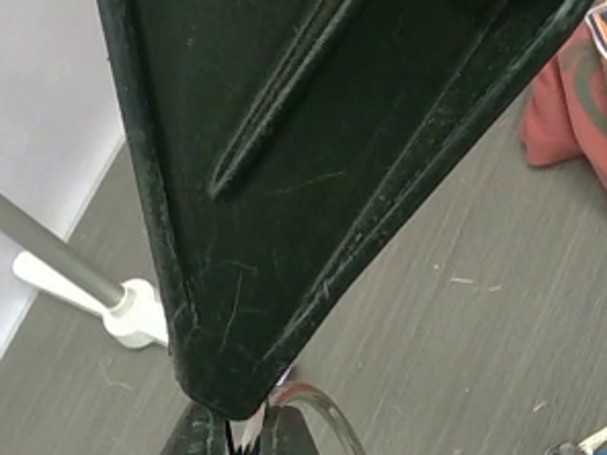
Input: For my depth test, please say which of point column 269, row 7 and point column 472, row 419 is the farther object.
A: point column 269, row 7 B: point column 472, row 419
Output: B
Input: Report the depth value at point column 394, row 70.
A: 1.2 inches B: 0.7 inches C: 2.4 inches D: 4.5 inches
Output: D
Input: Work out how far point column 15, row 3 is from the camera's viewpoint.
A: 64.8 inches B: 283.6 inches C: 31.0 inches D: 135.6 inches
Output: C
Input: Quick check: how far is point column 269, row 7 from point column 394, row 70?
Output: 0.7 inches
Input: how far away is point column 528, row 214 from the camera in this shot
A: 23.7 inches B: 11.7 inches
Output: A
Input: Can you see whether point column 575, row 158 or point column 31, row 308 is farther from the camera?
A: point column 31, row 308 B: point column 575, row 158
Output: A
Input: Please give distance of point column 528, row 214 from point column 575, row 158.
A: 0.7 inches B: 1.2 inches C: 2.1 inches
Output: C
